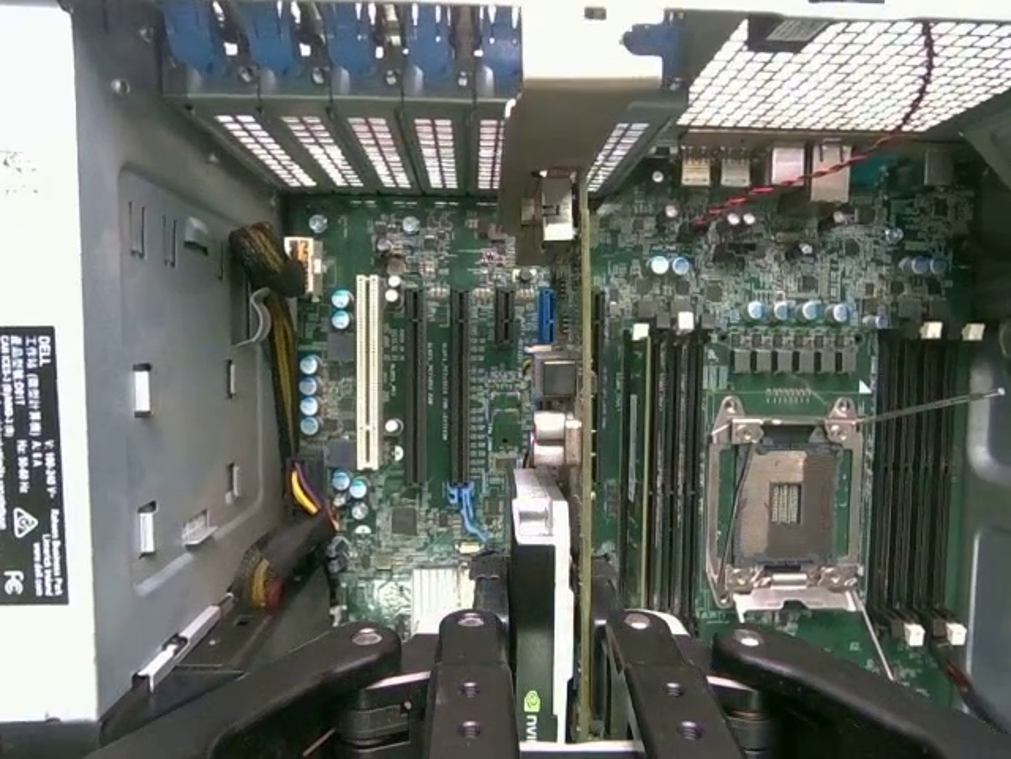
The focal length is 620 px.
The empty processor socket less wide than 10 centimetres? yes
At what distance from the camera does the motherboard appear in cm? Roughly is fine. Digits only. 29
Tell me which of the empty processor socket and the gpu is more distant from the lens. empty processor socket
